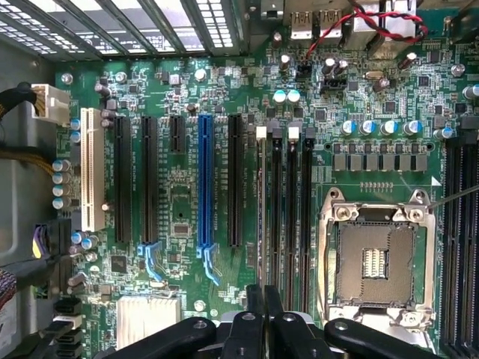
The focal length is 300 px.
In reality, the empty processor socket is 4.7 cm wide.
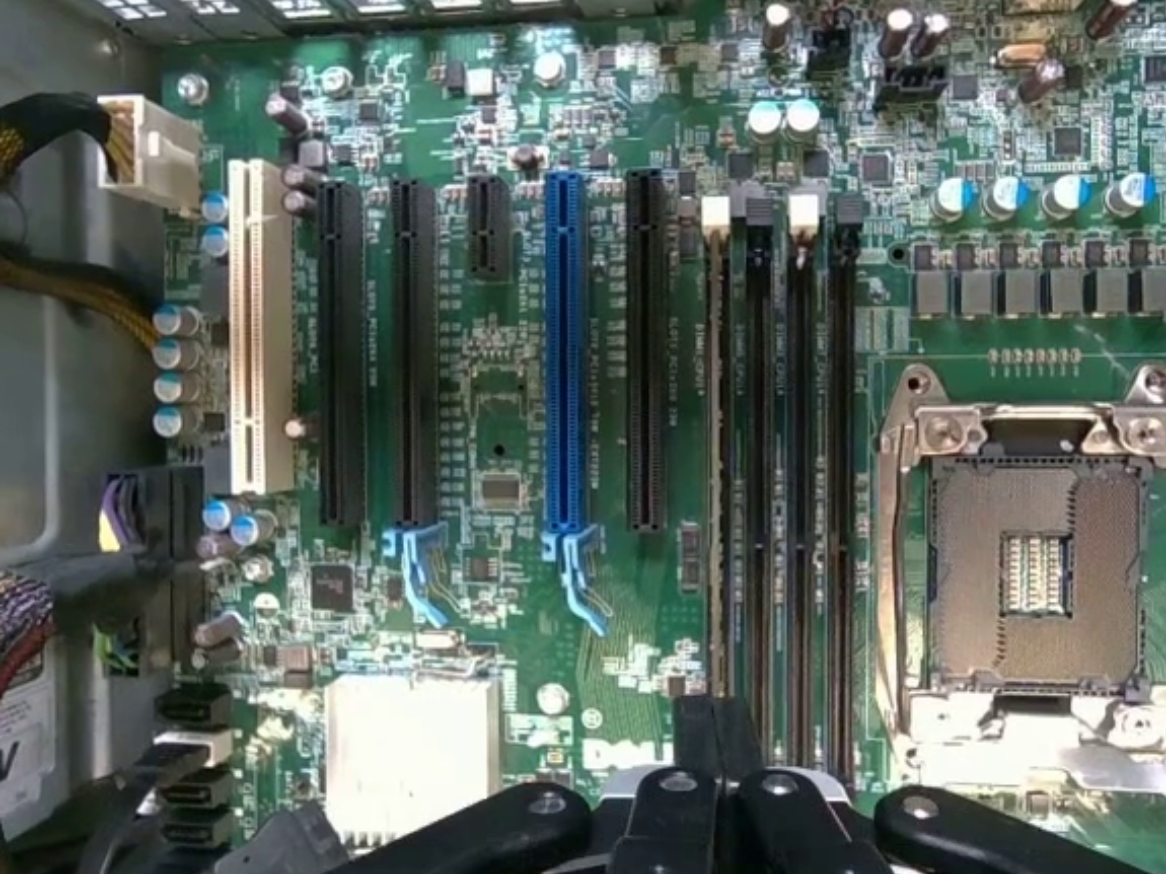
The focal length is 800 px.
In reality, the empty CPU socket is 4.9 cm wide.
